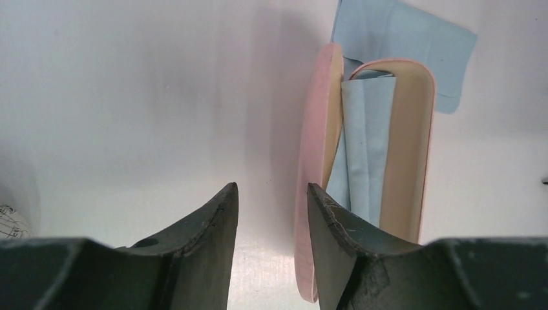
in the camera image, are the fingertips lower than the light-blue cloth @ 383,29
yes
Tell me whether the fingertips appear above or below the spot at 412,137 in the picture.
below
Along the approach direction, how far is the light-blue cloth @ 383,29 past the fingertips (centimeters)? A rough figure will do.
13
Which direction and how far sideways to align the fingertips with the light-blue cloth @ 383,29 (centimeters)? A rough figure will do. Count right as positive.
9
